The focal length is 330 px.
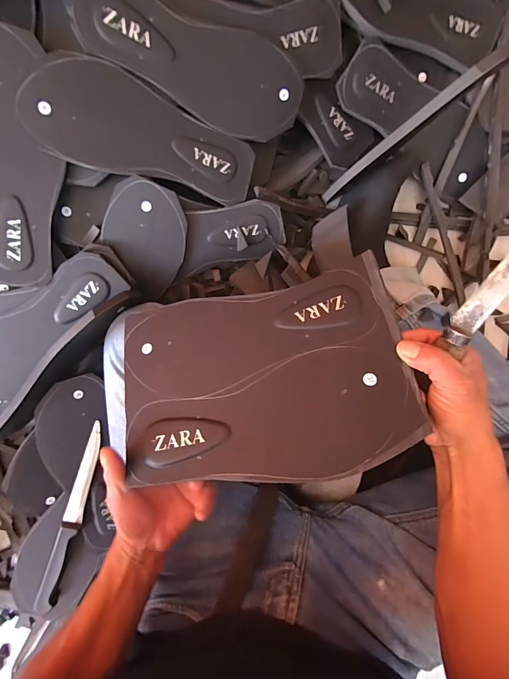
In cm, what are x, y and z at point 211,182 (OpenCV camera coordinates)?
(-5.4, -19.6, 41.4)

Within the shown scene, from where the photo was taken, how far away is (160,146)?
39.0cm

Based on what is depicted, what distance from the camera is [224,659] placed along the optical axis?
39.0 cm

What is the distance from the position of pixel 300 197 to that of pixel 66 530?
569mm

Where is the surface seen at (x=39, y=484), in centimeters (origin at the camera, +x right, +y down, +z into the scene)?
(-29.5, 19.8, 45.5)

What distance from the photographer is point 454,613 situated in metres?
0.278

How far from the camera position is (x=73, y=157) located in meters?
0.368

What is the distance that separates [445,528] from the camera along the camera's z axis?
0.297 m

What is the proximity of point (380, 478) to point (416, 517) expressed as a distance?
0.218 feet

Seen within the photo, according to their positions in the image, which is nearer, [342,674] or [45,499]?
[342,674]

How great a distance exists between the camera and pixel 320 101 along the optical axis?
435mm

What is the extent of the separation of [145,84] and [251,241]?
0.205 metres

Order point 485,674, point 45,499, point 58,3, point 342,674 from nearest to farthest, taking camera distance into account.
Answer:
point 485,674 → point 58,3 → point 342,674 → point 45,499

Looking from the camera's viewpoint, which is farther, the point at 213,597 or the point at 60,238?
the point at 60,238

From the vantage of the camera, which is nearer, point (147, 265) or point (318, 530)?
point (318, 530)

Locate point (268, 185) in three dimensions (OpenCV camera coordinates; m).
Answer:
(0.020, -0.215, 0.463)

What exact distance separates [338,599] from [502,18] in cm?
74.2

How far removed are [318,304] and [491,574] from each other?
0.857 feet

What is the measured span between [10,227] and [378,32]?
0.497m

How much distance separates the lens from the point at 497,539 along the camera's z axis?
0.270 meters

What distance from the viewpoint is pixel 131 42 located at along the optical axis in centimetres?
34.6

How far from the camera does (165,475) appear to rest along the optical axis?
285mm

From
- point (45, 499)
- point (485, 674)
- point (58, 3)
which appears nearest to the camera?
point (485, 674)
